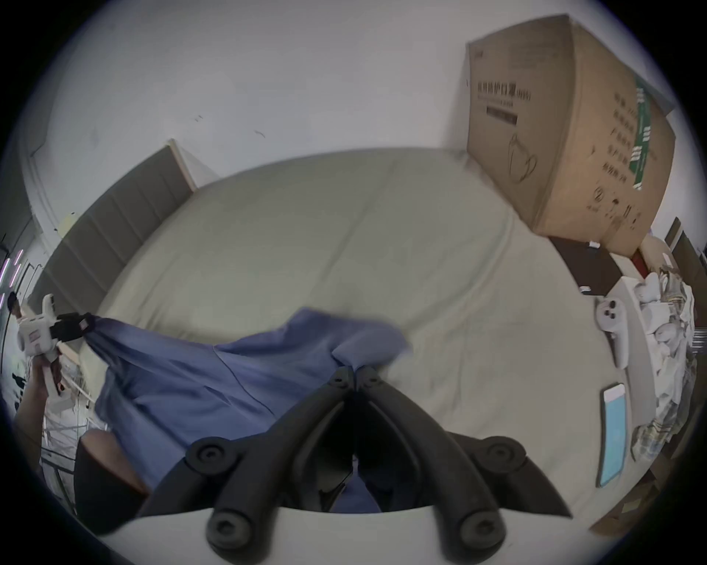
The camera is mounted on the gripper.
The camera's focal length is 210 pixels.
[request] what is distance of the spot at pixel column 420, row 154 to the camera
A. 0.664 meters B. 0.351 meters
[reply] A
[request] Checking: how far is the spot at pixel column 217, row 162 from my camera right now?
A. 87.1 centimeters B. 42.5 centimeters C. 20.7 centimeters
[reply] A
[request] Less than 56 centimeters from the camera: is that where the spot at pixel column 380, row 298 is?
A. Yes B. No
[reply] A
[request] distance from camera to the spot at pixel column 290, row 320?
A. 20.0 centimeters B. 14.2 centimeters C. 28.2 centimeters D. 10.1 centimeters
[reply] C
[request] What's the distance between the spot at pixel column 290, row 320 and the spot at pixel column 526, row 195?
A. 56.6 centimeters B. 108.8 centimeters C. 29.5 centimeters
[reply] A
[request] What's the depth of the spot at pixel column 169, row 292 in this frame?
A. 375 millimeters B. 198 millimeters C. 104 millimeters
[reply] A
